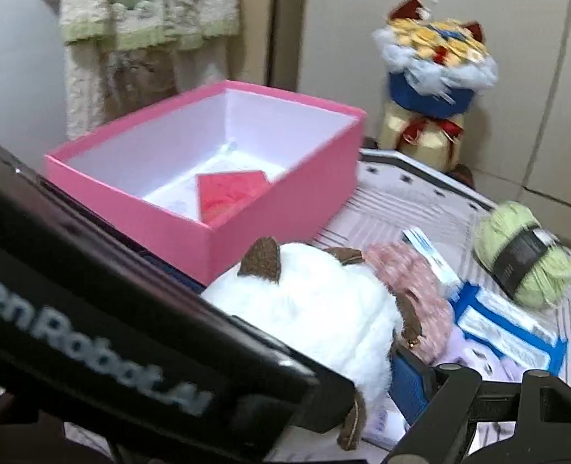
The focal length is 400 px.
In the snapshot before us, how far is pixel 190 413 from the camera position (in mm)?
48

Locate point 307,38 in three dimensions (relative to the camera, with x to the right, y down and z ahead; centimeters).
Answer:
(6.2, -55.9, 107.6)

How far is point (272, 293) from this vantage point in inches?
4.76

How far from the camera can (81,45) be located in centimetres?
91.1

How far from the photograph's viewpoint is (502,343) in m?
0.303

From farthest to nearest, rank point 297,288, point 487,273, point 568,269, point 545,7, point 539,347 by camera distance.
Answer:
point 545,7
point 487,273
point 568,269
point 539,347
point 297,288

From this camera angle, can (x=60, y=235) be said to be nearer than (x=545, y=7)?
Yes

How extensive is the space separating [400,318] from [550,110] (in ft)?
3.436

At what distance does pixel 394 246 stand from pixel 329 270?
220 millimetres

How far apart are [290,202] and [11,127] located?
1526mm

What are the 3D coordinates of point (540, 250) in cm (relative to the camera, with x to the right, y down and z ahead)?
(25.4, 1.5, 34.5)

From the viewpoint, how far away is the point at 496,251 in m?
0.383

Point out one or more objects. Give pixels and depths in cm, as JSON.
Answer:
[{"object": "plush", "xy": [320, 310], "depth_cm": 11.8}]

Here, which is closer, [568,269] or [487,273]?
[568,269]

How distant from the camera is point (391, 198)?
52.5 centimetres

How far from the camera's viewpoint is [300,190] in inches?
13.90

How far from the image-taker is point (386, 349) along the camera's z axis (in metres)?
0.121

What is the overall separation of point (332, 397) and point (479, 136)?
108.1 cm
